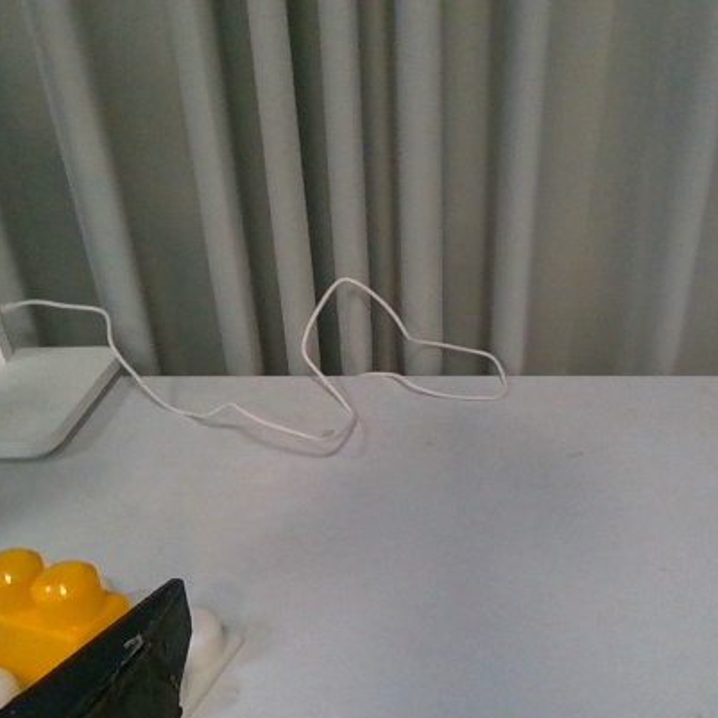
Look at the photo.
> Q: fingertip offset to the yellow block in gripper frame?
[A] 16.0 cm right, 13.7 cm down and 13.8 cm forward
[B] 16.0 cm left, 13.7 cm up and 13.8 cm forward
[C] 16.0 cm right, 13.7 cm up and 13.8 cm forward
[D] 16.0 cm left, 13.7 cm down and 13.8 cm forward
[D]
